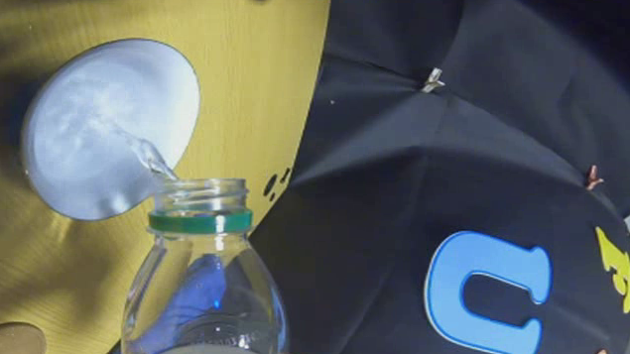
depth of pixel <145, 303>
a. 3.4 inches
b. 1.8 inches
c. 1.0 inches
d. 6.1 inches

a

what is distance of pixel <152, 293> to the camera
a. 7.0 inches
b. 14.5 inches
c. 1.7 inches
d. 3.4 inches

d

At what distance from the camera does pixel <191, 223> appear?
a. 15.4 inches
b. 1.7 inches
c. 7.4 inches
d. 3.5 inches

d

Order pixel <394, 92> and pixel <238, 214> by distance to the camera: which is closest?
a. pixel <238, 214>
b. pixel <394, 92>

a

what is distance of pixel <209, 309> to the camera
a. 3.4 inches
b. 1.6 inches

a

